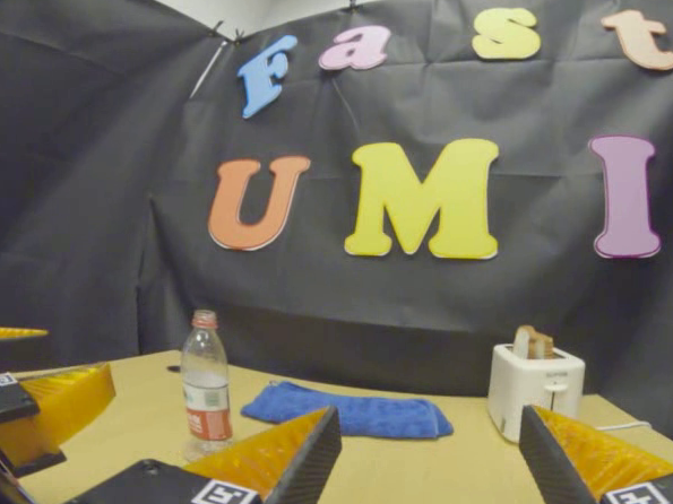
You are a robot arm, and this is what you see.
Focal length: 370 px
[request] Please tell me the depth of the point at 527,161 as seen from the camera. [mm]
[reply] roughly 688 mm
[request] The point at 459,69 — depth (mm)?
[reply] roughly 822 mm
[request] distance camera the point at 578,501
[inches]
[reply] roughly 2.2 in
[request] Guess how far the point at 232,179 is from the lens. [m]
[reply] roughly 1.070 m
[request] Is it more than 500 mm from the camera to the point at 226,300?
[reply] yes
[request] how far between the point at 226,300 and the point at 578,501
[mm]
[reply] roughly 986 mm
